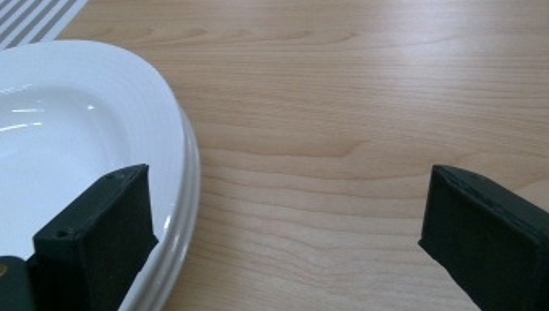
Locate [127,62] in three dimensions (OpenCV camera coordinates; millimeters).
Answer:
(-76, -48, 178)

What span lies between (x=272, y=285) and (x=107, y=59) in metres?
0.143

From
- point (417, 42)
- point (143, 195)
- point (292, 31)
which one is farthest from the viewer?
point (292, 31)

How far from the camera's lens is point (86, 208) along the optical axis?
7.2 centimetres

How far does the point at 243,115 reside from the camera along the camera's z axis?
0.221m

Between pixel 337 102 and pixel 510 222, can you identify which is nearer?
pixel 510 222

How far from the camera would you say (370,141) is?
19.7 centimetres

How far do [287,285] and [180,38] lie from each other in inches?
8.38

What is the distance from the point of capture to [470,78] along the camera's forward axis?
0.215 metres

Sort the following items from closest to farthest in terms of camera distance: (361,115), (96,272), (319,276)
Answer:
(96,272) < (319,276) < (361,115)

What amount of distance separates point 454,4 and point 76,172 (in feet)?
0.892

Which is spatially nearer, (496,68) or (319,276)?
(319,276)

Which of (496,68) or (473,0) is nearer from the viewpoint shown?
(496,68)

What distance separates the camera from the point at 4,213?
17.3cm

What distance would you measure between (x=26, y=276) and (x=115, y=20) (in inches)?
12.11

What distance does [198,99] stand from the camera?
235 mm

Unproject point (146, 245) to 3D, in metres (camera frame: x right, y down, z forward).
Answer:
(-0.034, 0.024, 0.091)

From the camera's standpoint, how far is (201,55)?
262mm

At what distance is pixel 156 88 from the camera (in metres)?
0.164

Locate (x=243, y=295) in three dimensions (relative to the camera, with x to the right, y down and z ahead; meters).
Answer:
(-0.014, 0.063, 0.155)

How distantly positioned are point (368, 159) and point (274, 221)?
2.38 inches

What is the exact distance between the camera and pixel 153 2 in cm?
32.1

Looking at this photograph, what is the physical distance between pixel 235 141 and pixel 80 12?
0.794 feet
